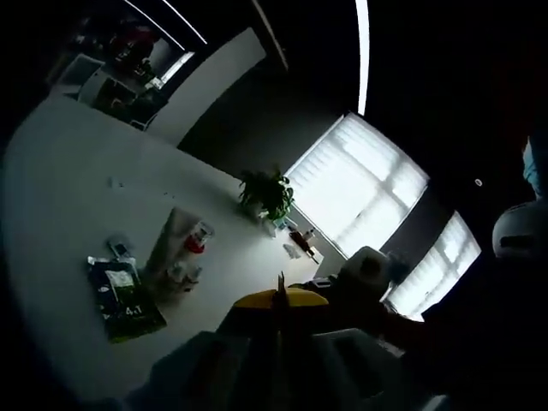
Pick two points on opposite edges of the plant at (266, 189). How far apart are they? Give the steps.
Actual size ≈ 29.4 cm
Endpoints: (266, 173), (266, 217)
Size in pixels = 217 − 173 = 44 px
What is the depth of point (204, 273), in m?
0.437
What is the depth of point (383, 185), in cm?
227.4
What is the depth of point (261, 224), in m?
1.173
